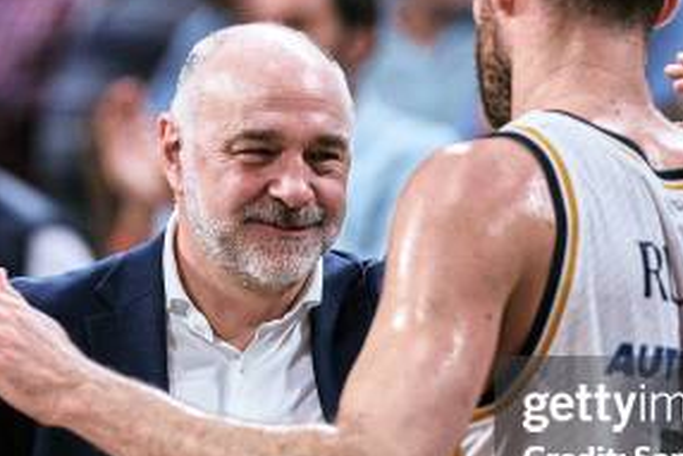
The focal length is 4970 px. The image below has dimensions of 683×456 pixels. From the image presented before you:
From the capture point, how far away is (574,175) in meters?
7.33

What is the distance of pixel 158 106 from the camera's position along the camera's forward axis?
62.3 feet

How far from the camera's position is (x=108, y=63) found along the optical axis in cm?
2049

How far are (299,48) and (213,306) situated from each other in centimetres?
53

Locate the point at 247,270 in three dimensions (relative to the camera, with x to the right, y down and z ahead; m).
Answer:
(-0.17, 0.08, 9.02)

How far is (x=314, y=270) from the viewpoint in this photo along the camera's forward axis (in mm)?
9195

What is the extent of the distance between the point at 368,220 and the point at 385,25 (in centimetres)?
483

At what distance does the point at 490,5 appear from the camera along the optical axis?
7.90m

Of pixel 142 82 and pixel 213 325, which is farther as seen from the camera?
pixel 142 82

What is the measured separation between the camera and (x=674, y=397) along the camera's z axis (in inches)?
301

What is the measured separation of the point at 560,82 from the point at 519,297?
0.61m

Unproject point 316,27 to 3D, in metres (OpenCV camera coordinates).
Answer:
(-0.08, -0.61, 15.21)

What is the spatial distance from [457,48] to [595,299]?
10.1 meters

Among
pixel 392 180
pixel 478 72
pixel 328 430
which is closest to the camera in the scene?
pixel 328 430

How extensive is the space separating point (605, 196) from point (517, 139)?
0.52ft

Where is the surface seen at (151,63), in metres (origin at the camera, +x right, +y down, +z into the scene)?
(-0.77, -0.67, 20.29)

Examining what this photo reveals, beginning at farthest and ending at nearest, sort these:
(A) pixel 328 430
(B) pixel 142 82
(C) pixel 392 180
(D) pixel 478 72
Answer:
(B) pixel 142 82 → (C) pixel 392 180 → (D) pixel 478 72 → (A) pixel 328 430

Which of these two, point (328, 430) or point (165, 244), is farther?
point (165, 244)

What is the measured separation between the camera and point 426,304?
7.02 metres

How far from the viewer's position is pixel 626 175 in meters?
7.48

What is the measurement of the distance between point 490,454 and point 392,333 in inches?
18.6

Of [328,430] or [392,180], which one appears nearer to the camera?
[328,430]

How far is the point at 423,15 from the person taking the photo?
17442 mm
